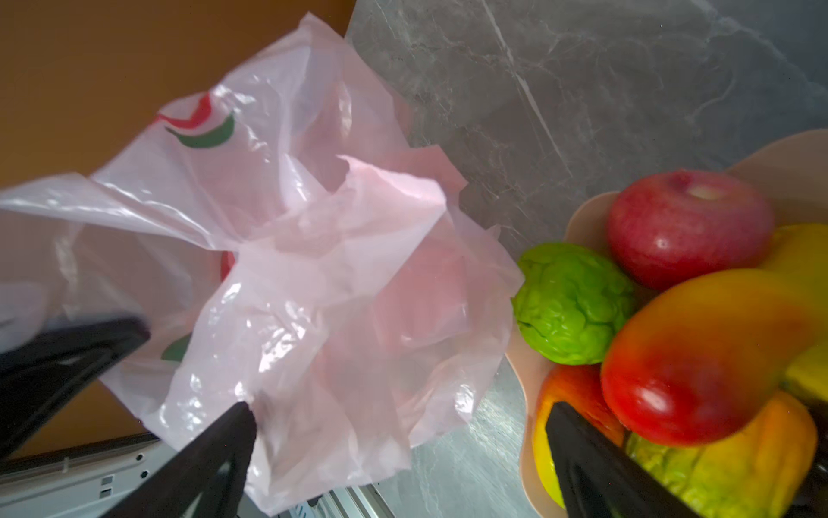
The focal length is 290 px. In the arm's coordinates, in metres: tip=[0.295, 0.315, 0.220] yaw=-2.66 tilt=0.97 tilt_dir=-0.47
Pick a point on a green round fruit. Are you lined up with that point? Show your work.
Green round fruit: pixel (573, 303)
Going straight down, the gripper lands at: (543, 372)
Error right in the picture ≈ 0.037 m
Error up in the picture ≈ 0.039 m
Picture right, in the arm's axes = (cos(yaw), sin(yaw)) = (cos(-2.66), sin(-2.66)) = (-0.886, -0.463)
Picture up, in the arm's axes = (-sin(yaw), cos(yaw)) = (0.463, -0.886)
Move = error right × picture right + error up × picture up = 0.037 × (-0.886, -0.463) + 0.039 × (0.463, -0.886) = (-0.015, -0.052) m
New position = tip + move = (0.295, 0.315) + (-0.015, -0.052) = (0.280, 0.263) m
Distance to move = √((-0.015)² + (-0.052)²) = 0.054 m
Lined up (within 0.02 m)? 0.054 ≥ 0.02, so no
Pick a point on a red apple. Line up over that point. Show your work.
Red apple: pixel (691, 222)
Going straight down, the gripper lands at: (543, 372)
Error right in the picture ≈ 0.090 m
Error up in the picture ≈ 0.070 m
Picture right, in the arm's axes = (cos(yaw), sin(yaw)) = (cos(-2.66), sin(-2.66)) = (-0.886, -0.463)
Picture up, in the arm's axes = (-sin(yaw), cos(yaw)) = (0.463, -0.886)
Move = error right × picture right + error up × picture up = 0.090 × (-0.886, -0.463) + 0.070 × (0.463, -0.886) = (-0.047, -0.104) m
New position = tip + move = (0.295, 0.315) + (-0.047, -0.104) = (0.248, 0.211) m
Distance to move = √((-0.047)² + (-0.104)²) = 0.114 m
Already lined up (within 0.02 m)? 0.114 ≥ 0.02, so no
